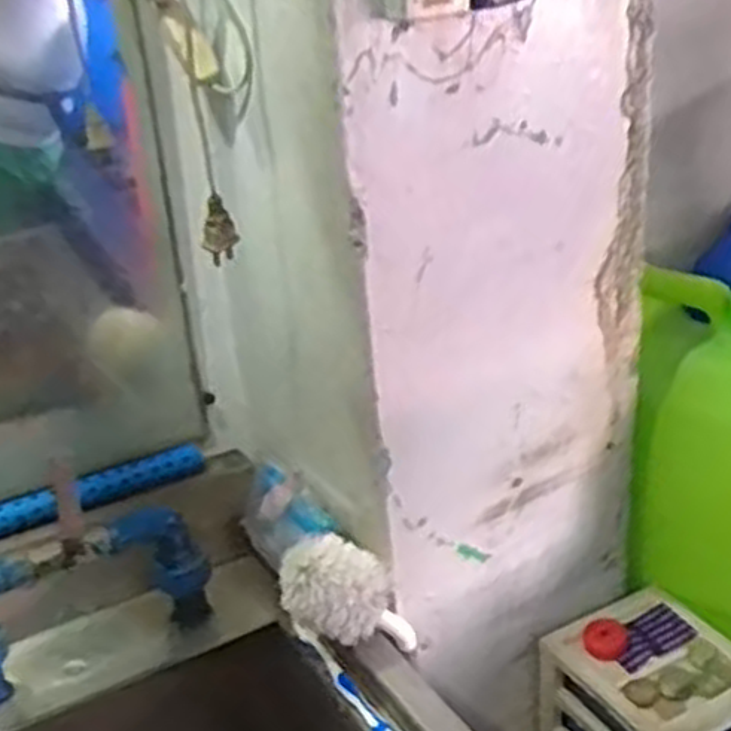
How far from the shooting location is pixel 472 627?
0.88 m

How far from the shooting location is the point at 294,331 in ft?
2.79

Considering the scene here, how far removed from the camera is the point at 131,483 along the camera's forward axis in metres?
0.93

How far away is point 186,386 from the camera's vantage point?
0.97 meters

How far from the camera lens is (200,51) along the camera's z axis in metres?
0.76

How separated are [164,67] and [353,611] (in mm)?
433

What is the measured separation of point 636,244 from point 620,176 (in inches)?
2.37

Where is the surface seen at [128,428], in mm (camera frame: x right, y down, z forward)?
(-214, 58, 980)

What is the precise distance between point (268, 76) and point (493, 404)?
0.29 metres

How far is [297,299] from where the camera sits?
82.6 centimetres

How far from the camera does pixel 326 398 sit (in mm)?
824

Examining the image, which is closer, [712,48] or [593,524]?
[593,524]

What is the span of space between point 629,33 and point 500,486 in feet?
1.14

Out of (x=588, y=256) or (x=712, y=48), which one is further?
(x=712, y=48)

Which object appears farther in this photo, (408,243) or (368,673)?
(368,673)

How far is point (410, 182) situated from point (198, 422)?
15.30 inches

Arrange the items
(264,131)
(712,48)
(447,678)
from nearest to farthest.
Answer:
(264,131) < (447,678) < (712,48)

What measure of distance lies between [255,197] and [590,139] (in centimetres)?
26.3

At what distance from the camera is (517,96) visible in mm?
715

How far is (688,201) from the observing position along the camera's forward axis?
108.5 cm

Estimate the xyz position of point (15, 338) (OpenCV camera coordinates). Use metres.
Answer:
(-0.284, -0.021, 0.891)

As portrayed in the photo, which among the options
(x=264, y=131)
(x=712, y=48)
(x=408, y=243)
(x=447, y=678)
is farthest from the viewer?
(x=712, y=48)

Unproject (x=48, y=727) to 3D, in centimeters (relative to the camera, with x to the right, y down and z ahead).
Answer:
(-24.1, 27.7, 81.6)
